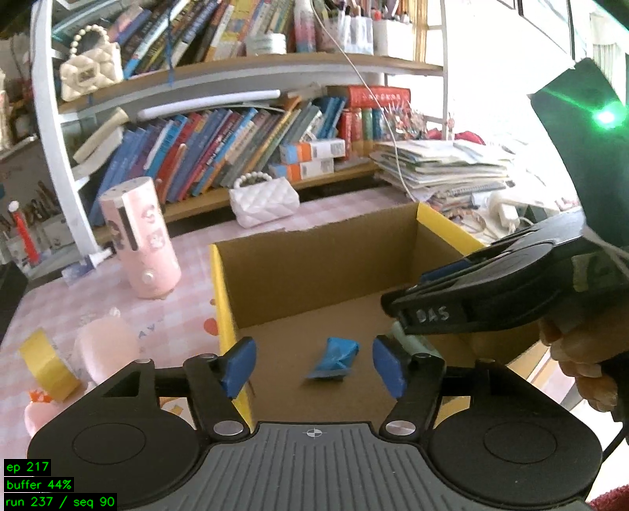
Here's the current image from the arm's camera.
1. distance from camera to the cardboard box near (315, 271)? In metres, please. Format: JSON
{"answer_m": 0.319}
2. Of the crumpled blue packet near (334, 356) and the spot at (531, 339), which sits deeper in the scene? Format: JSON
{"answer": "crumpled blue packet near (334, 356)"}
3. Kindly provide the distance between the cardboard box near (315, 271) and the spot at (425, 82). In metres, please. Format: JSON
{"answer_m": 0.869}
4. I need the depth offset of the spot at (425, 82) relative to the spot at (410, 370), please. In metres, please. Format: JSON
{"answer_m": 0.688}
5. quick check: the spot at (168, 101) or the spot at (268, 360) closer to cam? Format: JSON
{"answer": "spot at (268, 360)"}
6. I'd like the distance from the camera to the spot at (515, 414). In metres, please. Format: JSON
{"answer_m": 0.056}
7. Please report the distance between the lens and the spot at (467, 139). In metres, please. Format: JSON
{"answer_m": 0.737}
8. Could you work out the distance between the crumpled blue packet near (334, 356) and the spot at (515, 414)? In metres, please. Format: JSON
{"answer_m": 0.218}
